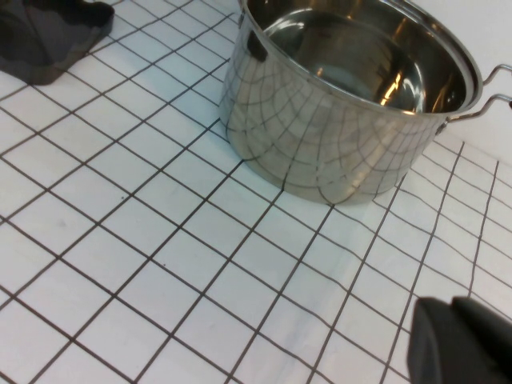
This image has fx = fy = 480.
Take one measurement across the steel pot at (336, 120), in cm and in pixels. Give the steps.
Actual span ≈ 23.2 cm
Opposite edges: (220, 102), (476, 102)
Span in pixels = 476 - 220 = 256 px
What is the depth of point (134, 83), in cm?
49.6
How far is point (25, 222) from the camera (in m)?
0.362
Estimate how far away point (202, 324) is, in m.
0.352
